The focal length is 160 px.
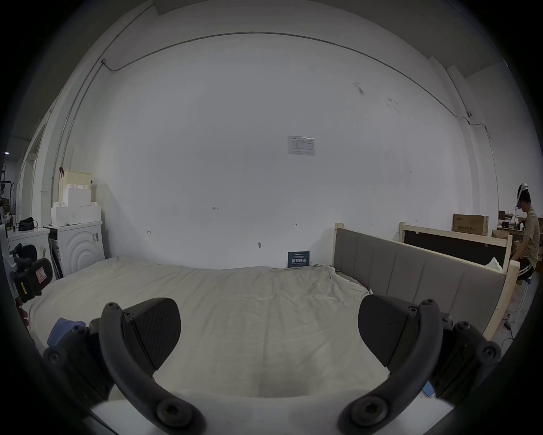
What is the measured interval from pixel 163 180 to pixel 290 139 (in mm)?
1103

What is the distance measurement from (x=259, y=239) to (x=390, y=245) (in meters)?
0.885

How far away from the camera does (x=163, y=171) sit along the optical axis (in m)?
1.114

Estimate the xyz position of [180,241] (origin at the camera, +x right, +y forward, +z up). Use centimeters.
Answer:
(-73.4, 115.7, -19.3)

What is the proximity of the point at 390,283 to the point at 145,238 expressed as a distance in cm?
173.4

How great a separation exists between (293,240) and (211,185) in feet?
2.497

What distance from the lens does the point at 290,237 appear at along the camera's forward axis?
122.8cm

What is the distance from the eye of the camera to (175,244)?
1.153 m

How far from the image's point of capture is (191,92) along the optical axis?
1.077 m

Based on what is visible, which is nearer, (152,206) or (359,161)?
(152,206)

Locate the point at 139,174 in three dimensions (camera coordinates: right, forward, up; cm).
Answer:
(-119.0, 109.2, 38.8)

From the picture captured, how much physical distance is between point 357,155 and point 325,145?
12.66 inches

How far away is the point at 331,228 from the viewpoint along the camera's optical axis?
1251 mm

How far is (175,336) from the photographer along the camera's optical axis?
6.6 cm

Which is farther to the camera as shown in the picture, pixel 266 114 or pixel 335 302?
pixel 266 114

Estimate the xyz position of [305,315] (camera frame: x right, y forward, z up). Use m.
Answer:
(0.141, 0.581, -0.407)

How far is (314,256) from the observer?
1.252 m

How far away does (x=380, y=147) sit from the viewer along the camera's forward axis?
125.1 cm

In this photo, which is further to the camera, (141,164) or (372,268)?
(141,164)

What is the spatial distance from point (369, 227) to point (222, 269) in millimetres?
1312

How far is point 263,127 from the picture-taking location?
116.1 centimetres
